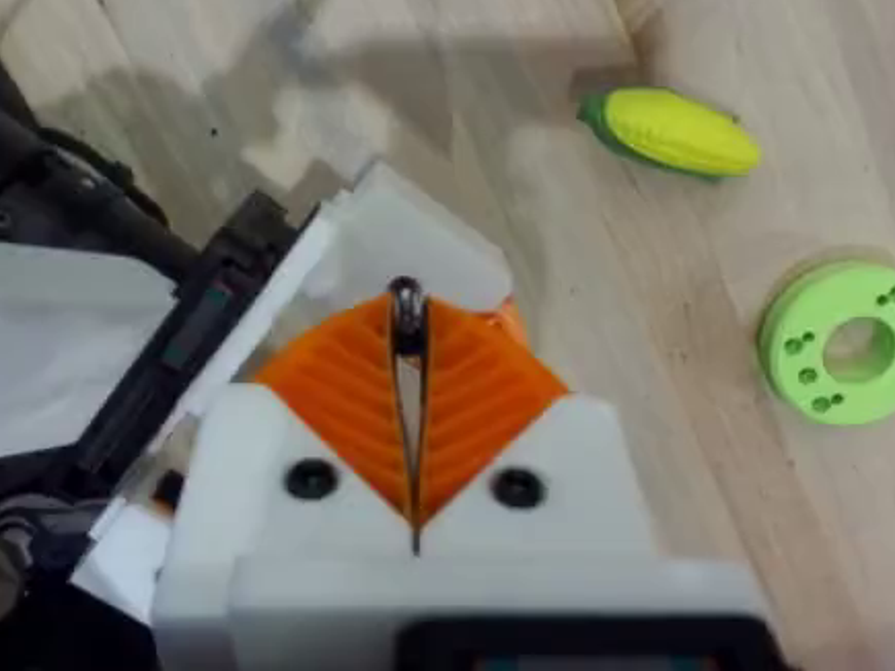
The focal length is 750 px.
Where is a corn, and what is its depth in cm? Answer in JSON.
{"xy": [671, 130], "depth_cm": 35.7}
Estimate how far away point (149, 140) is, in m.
0.39
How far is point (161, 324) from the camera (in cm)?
21.0
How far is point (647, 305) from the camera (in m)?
0.41
